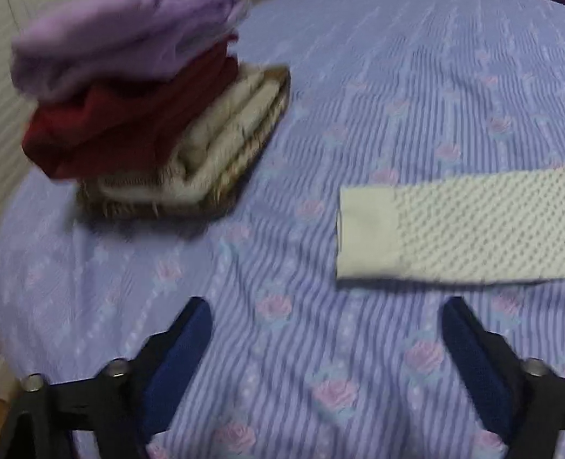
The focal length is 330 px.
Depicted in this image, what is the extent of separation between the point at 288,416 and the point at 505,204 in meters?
0.20

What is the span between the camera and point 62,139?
22.0cm

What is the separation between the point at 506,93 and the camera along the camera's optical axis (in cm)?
26.9

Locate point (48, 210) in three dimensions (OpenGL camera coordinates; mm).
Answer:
(-315, 20, -364)

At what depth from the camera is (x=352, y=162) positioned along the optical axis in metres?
0.27

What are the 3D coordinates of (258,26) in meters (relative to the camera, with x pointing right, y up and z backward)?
(-0.062, 0.423, -0.605)

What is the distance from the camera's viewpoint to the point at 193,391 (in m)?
0.18

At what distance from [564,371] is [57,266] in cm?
43.6

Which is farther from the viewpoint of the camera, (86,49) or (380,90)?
(380,90)

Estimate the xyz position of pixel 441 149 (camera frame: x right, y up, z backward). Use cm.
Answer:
(13.1, 6.6, -24.8)

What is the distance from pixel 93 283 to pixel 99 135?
133mm

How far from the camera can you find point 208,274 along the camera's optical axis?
0.24 meters

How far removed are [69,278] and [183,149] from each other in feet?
0.59

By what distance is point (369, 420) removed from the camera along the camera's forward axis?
150 mm

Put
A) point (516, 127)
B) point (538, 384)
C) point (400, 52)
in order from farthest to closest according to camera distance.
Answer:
point (400, 52), point (516, 127), point (538, 384)

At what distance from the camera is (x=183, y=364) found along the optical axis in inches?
3.47

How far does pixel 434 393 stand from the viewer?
0.487 ft

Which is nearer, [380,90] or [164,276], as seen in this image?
[164,276]

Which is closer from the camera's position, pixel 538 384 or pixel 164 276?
pixel 538 384

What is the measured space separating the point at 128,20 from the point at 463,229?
0.24m

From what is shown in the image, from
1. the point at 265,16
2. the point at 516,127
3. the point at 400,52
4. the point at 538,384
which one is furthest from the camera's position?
the point at 265,16

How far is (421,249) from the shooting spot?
198mm

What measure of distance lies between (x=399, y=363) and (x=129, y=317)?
0.20 meters
